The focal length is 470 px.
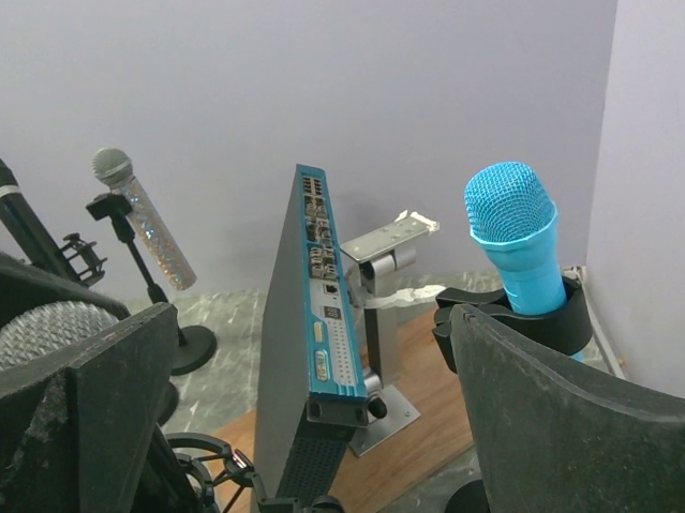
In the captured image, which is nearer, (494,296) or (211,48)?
(494,296)

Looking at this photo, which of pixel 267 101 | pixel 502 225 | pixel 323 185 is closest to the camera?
pixel 502 225

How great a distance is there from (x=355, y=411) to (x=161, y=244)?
455mm

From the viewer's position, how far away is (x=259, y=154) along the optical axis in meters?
0.775

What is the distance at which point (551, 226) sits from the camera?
0.259 m

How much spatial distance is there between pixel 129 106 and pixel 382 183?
43.8 centimetres

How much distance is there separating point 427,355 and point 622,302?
0.287 metres

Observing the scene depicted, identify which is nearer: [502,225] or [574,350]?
[502,225]

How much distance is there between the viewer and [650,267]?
1.907 feet

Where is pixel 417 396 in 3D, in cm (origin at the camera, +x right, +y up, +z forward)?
(10.2, -19.2, 64.1)

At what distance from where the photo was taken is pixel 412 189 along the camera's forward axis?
2.559ft

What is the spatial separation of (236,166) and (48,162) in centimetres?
35.9

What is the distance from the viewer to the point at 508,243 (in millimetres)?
261

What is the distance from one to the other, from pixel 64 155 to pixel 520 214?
0.838 m

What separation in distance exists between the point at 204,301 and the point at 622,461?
932 mm

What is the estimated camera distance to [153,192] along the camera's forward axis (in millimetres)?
840

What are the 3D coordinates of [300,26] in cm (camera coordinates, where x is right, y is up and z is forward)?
(-6.0, 32.8, 65.6)

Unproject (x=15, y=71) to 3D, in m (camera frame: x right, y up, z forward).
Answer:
(-0.538, 0.305, 0.739)

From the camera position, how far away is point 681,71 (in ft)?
1.569

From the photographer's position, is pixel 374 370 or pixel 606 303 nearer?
pixel 374 370

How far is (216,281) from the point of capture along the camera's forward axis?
943mm

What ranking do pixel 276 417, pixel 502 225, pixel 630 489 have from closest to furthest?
pixel 630 489
pixel 502 225
pixel 276 417

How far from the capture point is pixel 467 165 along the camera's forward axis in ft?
2.441
